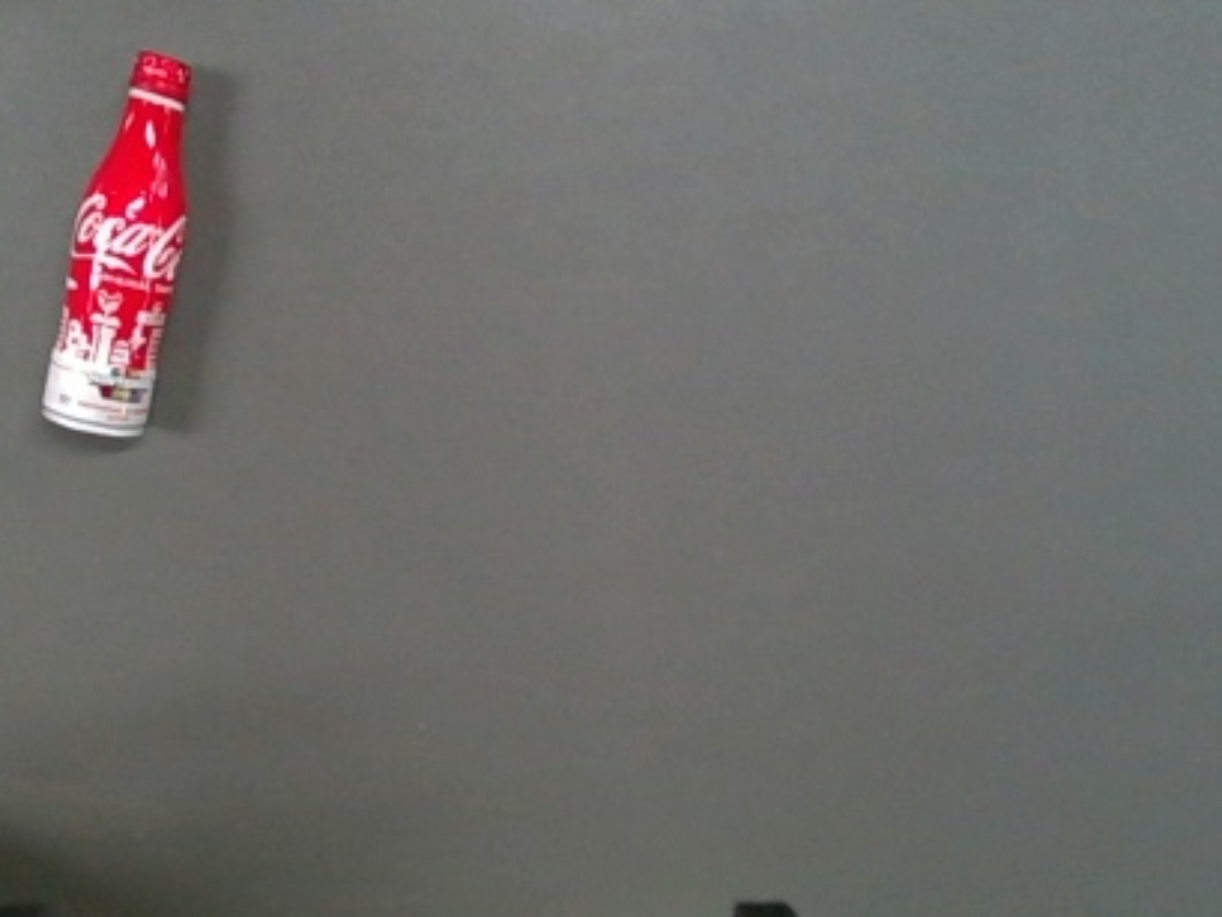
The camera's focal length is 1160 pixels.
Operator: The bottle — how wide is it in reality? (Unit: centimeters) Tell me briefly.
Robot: Best guess: 5.4 centimetres.
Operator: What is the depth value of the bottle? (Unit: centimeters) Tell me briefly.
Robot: Close to 56.5 centimetres.
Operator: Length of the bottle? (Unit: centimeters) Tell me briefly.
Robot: 19.1 centimetres, roughly.
